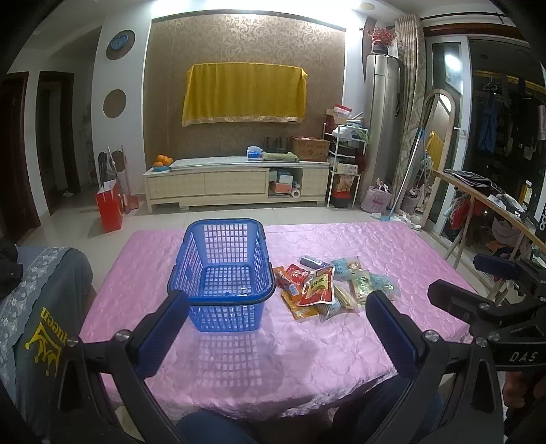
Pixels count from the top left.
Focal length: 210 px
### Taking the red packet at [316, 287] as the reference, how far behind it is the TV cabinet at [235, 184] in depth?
1.31m.

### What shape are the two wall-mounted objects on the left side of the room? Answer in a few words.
Round, like discs

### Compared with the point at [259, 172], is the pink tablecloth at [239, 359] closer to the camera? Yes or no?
Yes.

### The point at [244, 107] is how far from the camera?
1.69m.

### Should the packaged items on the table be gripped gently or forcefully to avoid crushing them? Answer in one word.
Gently

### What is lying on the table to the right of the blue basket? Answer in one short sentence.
A pile of colourful packets is lying on the table to the right of the basket.

